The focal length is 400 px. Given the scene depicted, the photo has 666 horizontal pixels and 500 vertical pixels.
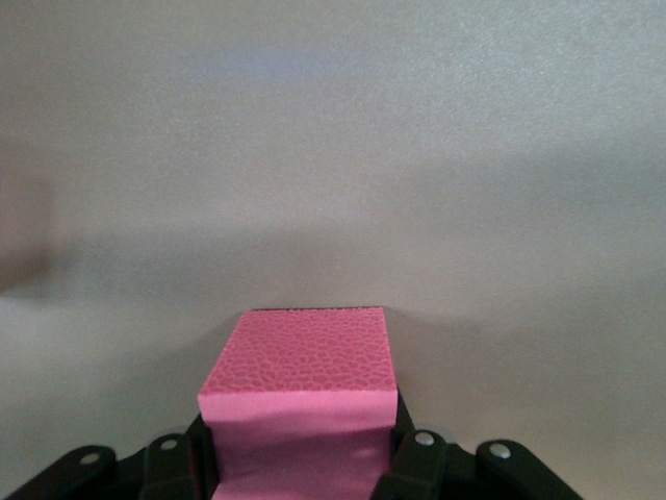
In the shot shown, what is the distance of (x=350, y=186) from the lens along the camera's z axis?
16.7cm

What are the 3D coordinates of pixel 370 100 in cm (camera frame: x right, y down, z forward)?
(1.4, -6.0, 16.0)

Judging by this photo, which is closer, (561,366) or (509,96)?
(509,96)

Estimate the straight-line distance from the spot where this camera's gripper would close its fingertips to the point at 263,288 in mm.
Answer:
51

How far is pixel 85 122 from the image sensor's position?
0.17m

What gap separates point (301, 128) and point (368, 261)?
6.2 centimetres

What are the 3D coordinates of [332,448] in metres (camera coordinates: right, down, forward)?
(-0.001, 0.059, 0.120)

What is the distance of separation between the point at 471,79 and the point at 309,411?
0.442ft

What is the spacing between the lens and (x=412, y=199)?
0.17 m

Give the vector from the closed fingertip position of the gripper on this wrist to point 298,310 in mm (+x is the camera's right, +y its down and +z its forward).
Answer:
(-6, -34, 14)

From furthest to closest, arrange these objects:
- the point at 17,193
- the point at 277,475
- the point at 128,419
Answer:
the point at 128,419 > the point at 17,193 > the point at 277,475

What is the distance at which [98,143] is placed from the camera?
169mm

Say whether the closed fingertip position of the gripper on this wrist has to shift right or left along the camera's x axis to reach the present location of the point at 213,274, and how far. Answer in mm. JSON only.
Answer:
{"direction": "left", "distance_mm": 43}

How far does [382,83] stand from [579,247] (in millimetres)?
106

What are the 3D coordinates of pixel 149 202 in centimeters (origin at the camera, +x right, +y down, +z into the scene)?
(-8.0, -2.1, 17.3)

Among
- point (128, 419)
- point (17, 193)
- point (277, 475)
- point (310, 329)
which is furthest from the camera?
point (128, 419)

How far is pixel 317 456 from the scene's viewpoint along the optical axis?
0.12m

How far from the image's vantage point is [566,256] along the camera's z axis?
0.17 m

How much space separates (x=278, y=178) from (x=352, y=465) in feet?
0.36

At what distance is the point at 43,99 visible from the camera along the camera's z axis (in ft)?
0.54

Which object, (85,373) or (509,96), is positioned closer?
(509,96)

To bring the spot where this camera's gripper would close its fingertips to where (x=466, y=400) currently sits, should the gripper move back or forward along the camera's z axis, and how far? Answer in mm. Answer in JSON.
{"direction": "forward", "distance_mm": 21}

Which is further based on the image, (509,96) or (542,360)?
(542,360)

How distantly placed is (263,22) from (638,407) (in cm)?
23.2

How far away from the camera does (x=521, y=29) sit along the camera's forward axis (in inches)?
5.96

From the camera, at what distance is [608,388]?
0.591 feet

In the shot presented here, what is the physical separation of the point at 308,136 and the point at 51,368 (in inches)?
6.55
